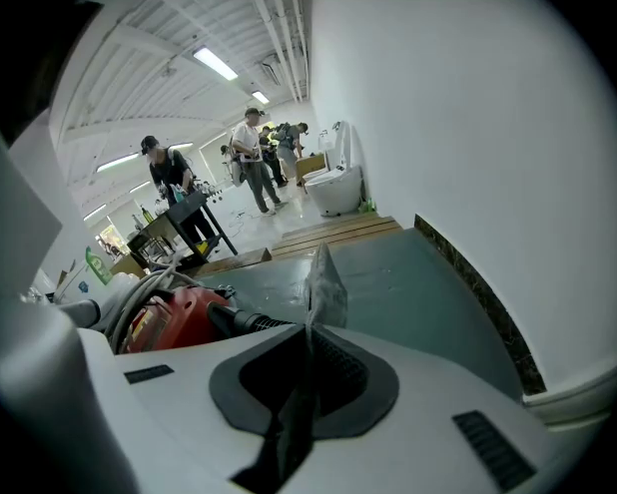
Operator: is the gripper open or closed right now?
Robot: it looks closed, with its fingers together.
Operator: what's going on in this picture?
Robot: a wide-angle view from a gripper shows a bright white room with several people standing around, a dark work table, a white toilet by the wall and a red machine with hoses up close.
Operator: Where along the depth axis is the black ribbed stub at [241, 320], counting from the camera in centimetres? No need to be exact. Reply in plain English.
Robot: Depth: 16 centimetres.
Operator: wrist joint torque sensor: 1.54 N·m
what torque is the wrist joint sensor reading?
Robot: it's reading 1.54 N·m.
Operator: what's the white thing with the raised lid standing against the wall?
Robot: a toilet
